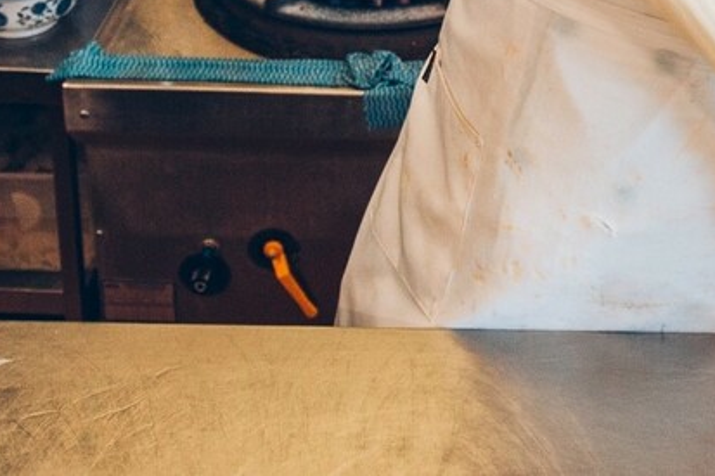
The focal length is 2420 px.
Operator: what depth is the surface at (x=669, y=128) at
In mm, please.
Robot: 1903mm
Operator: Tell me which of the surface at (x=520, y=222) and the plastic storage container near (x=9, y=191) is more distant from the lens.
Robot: the plastic storage container near (x=9, y=191)
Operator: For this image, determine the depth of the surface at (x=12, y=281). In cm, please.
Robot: 261.9cm
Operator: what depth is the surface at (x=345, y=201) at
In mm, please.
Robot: 2446mm
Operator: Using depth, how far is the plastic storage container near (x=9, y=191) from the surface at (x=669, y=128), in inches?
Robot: 37.5in
